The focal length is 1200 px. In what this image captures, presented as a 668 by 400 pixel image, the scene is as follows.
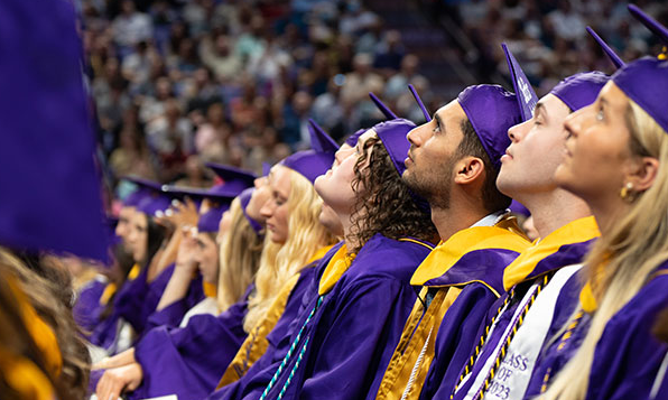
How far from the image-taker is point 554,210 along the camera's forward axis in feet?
10.8

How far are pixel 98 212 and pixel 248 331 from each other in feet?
13.0

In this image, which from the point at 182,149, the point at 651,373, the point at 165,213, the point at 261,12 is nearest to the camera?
the point at 651,373

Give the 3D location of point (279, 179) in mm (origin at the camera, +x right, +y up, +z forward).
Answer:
(-245, 91, 5450)

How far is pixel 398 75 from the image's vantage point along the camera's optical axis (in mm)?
15228

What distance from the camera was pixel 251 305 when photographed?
558 cm

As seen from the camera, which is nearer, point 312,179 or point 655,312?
point 655,312

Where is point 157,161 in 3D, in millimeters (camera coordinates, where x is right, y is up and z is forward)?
(-2044, 441, 14043)

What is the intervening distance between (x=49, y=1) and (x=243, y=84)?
14.1 meters

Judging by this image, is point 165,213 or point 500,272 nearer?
point 500,272

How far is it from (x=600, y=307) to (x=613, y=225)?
0.89ft

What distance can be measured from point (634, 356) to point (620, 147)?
1.72 feet

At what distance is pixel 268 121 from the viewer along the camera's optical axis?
1398cm

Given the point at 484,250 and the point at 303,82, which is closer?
the point at 484,250

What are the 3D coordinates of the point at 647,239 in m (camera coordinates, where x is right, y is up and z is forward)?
(0.64, -0.08, 2.42)

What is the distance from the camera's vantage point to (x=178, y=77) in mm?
15903

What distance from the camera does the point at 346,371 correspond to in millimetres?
3776

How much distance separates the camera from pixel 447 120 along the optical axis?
388cm

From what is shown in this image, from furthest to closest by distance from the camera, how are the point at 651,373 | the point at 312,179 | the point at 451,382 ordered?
the point at 312,179 > the point at 451,382 > the point at 651,373

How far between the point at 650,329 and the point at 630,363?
0.08 m

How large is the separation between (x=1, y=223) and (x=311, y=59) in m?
15.0

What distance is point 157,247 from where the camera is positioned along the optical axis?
25.4 ft

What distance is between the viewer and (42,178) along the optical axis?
148 centimetres
